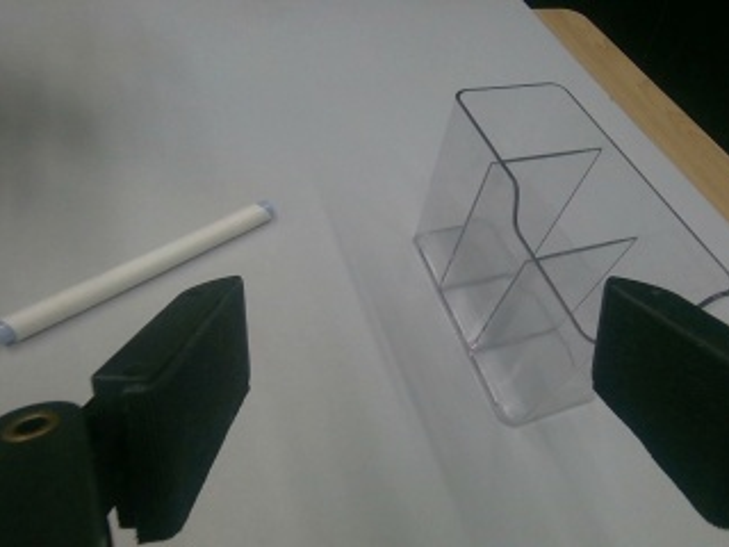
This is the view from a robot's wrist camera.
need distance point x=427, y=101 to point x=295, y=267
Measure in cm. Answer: 20.1
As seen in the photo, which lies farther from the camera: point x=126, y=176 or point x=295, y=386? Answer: point x=126, y=176
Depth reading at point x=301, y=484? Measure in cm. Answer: 21.4
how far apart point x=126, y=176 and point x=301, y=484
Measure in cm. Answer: 21.1
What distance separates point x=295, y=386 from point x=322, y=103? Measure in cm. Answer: 22.8
